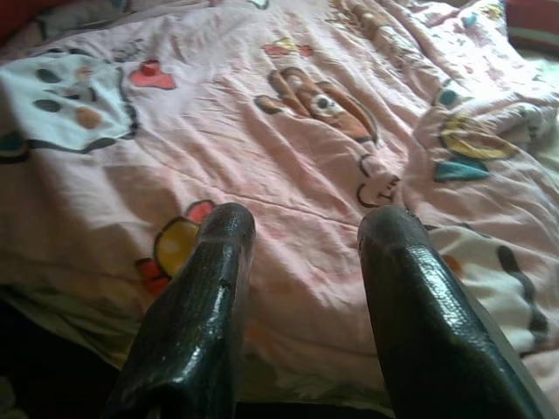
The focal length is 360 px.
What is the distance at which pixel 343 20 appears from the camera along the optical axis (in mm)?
909

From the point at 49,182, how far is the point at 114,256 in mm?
93

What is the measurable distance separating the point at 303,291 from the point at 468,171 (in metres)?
0.18

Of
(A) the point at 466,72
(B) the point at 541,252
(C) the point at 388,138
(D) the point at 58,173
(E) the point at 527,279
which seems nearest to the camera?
(E) the point at 527,279

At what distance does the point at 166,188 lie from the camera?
13.27 inches

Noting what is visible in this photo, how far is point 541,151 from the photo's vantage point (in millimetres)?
568

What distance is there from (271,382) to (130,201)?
0.24 metres

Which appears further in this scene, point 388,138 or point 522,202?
point 388,138

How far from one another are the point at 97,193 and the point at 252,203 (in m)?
0.14

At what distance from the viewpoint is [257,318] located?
0.999 ft

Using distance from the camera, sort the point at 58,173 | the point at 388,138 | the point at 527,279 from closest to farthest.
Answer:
the point at 527,279 < the point at 58,173 < the point at 388,138

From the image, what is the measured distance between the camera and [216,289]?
6.2cm

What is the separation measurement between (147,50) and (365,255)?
1.745ft

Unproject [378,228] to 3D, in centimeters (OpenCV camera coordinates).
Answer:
(2.5, 0.5, 8.7)

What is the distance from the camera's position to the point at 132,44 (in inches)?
19.95

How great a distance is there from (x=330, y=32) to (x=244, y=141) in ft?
1.69

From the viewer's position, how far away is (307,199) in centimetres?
37.0

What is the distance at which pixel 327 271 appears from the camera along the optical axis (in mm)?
318

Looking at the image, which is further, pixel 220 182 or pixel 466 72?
pixel 466 72

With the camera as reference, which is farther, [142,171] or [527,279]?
[142,171]

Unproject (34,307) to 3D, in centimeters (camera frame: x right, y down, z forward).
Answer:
(-27.0, 10.9, 38.8)

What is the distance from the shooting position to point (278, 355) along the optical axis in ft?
1.05

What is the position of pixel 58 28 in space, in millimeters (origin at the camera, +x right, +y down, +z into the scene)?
(-371, -307, 592)
